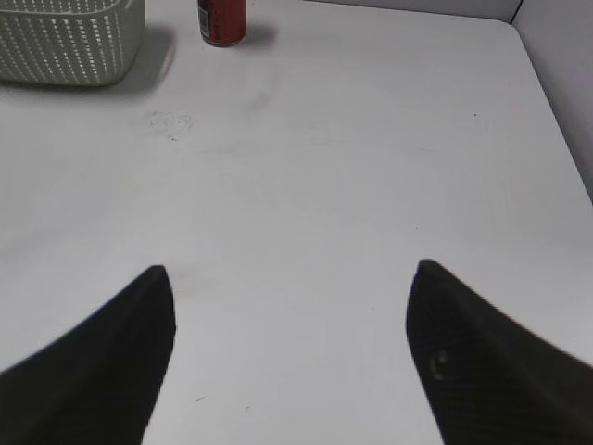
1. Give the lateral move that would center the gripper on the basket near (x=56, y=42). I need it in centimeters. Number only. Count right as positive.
-21.1
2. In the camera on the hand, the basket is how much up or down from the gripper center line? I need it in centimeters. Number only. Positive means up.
3.6
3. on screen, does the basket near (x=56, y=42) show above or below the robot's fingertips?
above
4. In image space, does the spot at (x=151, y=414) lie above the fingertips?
no
